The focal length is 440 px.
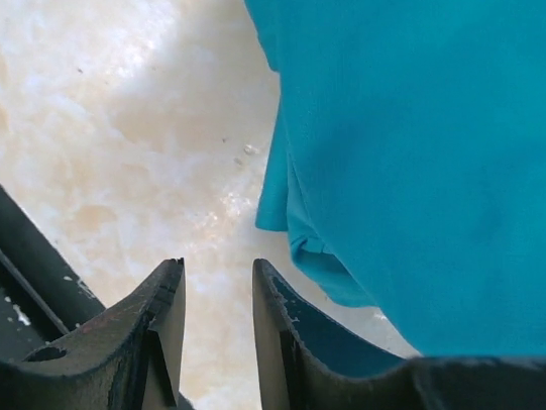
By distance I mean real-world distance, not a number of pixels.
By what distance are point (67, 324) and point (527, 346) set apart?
22.1 cm

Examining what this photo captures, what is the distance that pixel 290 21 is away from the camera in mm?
171

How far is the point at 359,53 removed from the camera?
17.3cm

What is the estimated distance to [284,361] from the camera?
0.255 ft

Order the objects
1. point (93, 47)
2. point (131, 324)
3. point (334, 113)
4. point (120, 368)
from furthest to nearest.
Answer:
point (93, 47), point (334, 113), point (131, 324), point (120, 368)

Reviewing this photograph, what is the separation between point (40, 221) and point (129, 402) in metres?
0.190

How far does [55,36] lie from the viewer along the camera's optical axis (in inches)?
8.27

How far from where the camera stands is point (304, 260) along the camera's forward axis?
194 millimetres

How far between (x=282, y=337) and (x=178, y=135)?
0.145 meters

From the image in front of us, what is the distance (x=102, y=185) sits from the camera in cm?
21.5

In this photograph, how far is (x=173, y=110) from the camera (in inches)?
8.12

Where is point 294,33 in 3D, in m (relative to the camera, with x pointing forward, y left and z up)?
(0.171, -0.008, 0.067)

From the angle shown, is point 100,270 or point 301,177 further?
point 100,270

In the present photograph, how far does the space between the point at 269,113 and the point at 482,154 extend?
0.295 ft

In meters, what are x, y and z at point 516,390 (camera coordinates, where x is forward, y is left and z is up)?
(0.034, -0.018, -0.014)

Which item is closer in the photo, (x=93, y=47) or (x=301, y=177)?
(x=301, y=177)

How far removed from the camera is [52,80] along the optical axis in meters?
0.213
